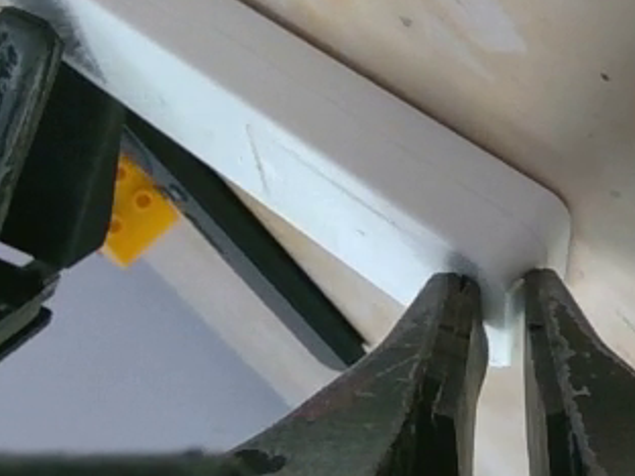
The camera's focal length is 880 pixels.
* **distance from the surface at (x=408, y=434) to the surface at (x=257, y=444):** 0.5 inches.
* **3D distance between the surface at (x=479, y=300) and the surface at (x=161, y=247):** 16.7 inches.
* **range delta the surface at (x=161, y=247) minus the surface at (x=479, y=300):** 16.0 inches.
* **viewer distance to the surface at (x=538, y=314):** 4.6 inches.
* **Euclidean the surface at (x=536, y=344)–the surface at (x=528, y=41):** 1.7 inches.
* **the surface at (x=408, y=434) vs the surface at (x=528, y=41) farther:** The surface at (x=528, y=41).
